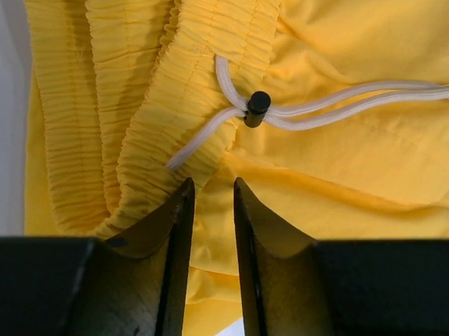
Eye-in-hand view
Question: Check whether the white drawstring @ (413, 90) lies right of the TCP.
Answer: Yes.

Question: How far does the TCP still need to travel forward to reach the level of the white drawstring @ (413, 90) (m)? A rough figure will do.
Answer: Around 0.06 m.

